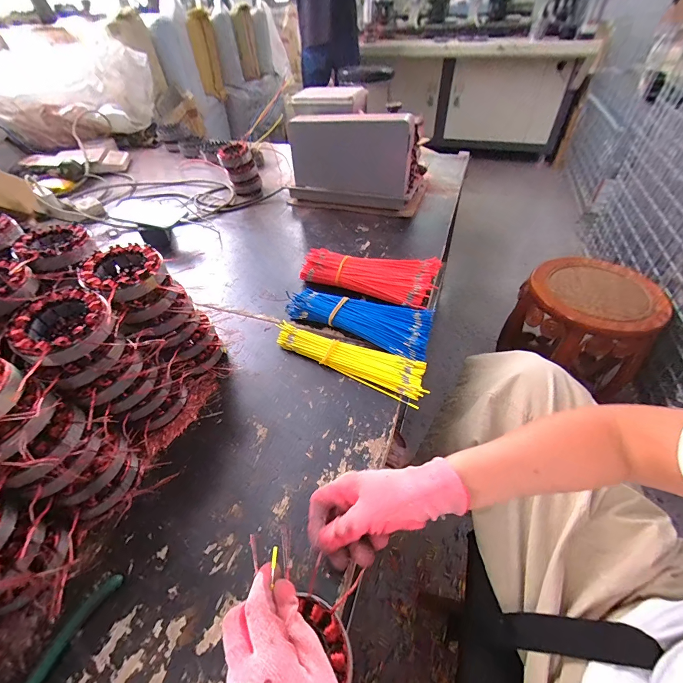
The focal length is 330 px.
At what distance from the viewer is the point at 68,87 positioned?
1200 millimetres

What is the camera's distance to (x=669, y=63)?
126.9 cm

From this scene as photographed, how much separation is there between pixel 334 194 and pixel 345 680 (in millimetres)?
875

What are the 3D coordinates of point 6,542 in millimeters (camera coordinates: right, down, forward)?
(-310, 186, 308)

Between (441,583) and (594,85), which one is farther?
(594,85)

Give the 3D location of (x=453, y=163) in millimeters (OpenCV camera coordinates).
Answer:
(346, -549, 1028)

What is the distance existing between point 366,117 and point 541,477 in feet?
2.507

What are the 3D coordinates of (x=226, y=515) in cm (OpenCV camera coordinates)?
(-12.9, 19.5, 37.5)

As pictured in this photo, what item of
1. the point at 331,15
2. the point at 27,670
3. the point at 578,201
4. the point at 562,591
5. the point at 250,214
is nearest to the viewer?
the point at 27,670

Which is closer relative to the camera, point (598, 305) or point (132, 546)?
point (132, 546)

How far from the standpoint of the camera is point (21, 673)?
0.963ft

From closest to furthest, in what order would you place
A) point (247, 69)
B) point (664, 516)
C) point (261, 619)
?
1. point (261, 619)
2. point (664, 516)
3. point (247, 69)

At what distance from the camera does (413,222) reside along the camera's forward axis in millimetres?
799

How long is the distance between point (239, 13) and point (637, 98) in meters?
2.007

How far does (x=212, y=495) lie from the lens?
39.2cm

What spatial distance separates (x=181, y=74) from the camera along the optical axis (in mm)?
1625

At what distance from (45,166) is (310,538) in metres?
1.464

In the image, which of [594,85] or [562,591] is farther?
[594,85]

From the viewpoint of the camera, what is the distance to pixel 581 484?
0.312 metres

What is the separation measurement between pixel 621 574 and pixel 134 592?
1.655 ft

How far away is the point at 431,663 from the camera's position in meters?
0.681

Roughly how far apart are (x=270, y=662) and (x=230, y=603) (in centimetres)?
11.9

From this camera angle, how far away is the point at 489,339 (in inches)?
50.19
